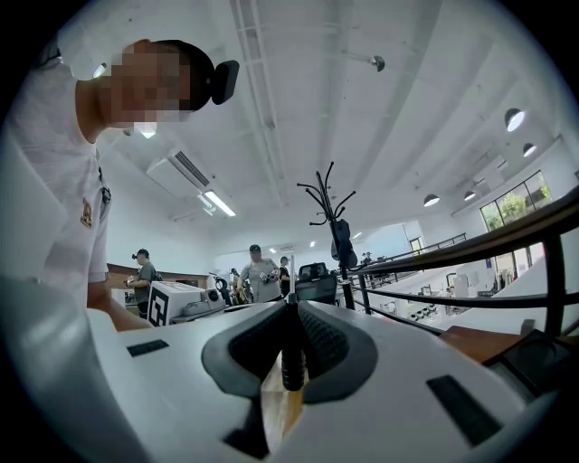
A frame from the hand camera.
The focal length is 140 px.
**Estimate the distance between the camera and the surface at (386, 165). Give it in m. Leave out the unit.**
3.41

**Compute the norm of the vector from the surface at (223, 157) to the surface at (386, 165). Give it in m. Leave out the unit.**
4.44

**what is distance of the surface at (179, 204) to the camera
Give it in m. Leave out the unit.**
3.12

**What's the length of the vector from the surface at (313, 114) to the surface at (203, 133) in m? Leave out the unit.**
2.09

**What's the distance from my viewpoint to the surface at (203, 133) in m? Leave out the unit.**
1.93

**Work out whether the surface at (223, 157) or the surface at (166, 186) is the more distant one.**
surface at (223, 157)

